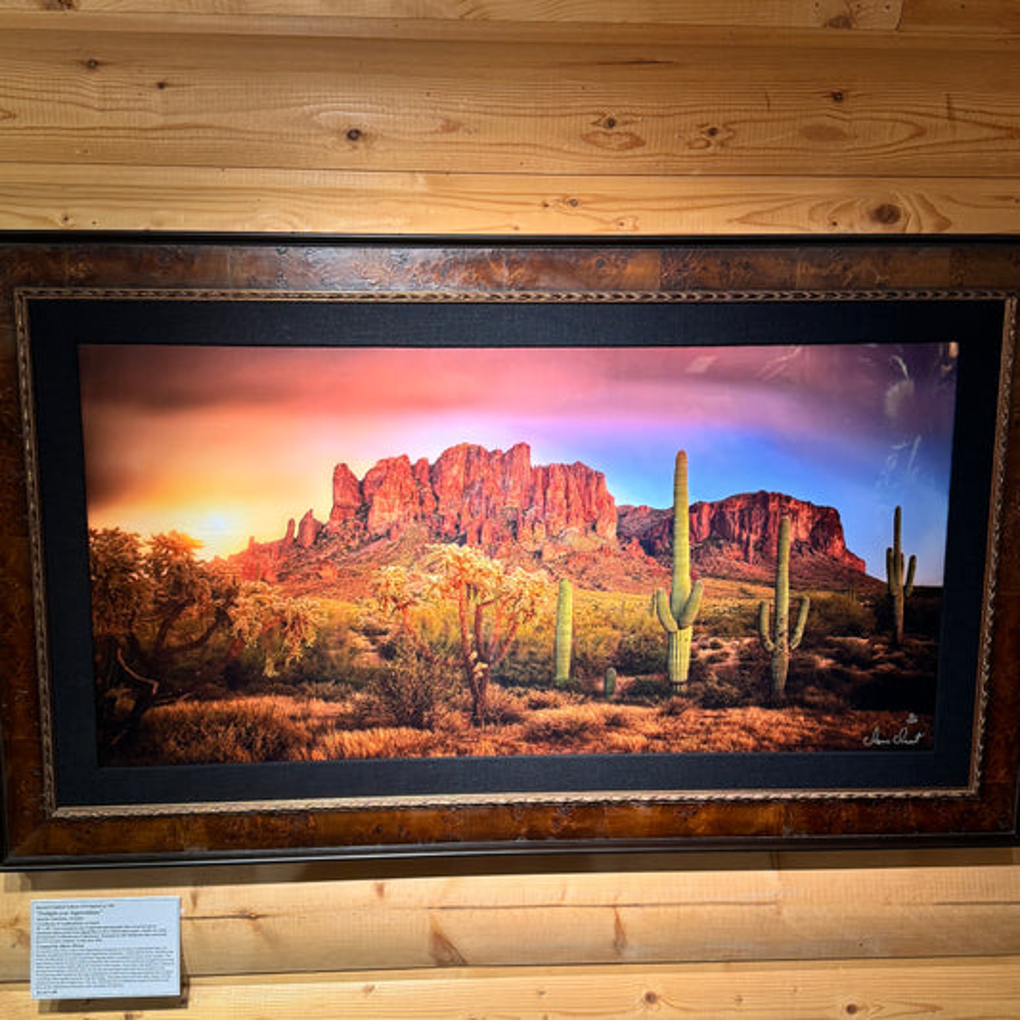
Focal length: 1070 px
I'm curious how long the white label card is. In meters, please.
0.19
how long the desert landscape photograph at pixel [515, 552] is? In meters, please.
1.06
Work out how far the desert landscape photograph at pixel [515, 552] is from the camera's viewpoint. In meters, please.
1.34
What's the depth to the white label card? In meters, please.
1.37
